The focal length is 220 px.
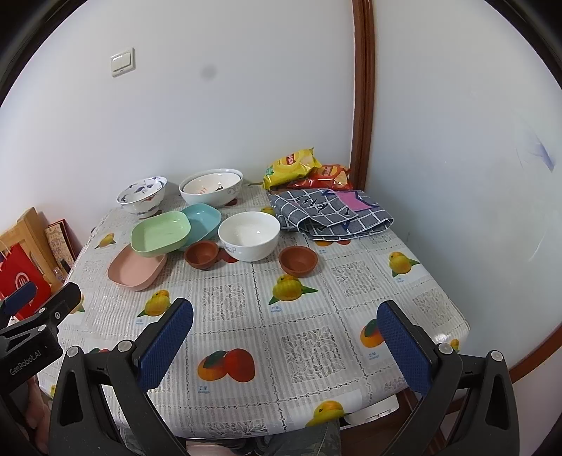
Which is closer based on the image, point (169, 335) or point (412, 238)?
point (169, 335)

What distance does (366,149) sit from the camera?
714 mm

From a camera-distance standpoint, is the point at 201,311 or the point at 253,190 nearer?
the point at 201,311

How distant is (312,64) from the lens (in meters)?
0.542

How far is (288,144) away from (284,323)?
23.58 inches

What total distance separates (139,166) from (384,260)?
796 millimetres

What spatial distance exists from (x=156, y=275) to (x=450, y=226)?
679 millimetres

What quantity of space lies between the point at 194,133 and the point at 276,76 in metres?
0.325

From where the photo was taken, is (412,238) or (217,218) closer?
(217,218)

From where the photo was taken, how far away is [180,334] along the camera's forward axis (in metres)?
0.089

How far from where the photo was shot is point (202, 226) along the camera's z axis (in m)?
0.508

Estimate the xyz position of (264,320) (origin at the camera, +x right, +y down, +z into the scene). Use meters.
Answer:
(-0.033, 0.127, 0.322)

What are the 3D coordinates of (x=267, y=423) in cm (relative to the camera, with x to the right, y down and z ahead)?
(-2.3, 23.0, 19.6)

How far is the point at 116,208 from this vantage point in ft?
2.049

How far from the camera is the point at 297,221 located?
0.429 meters

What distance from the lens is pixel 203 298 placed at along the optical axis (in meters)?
0.354

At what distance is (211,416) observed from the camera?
196 mm
